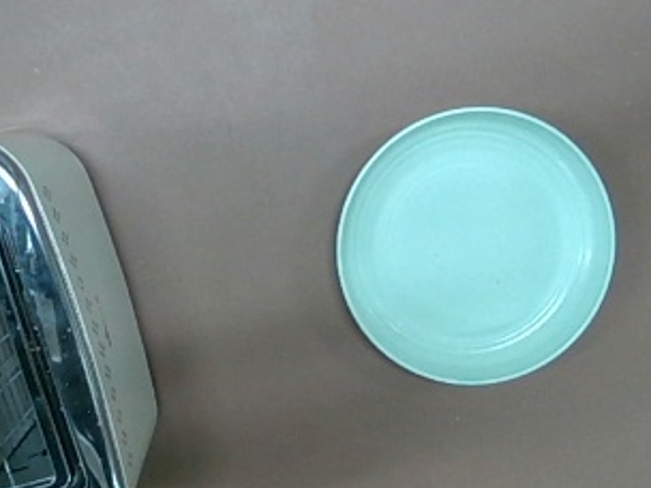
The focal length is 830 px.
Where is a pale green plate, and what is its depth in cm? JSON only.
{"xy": [476, 242], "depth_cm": 60.3}
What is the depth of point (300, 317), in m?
0.614
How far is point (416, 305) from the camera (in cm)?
60.7
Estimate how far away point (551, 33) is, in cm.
59.2
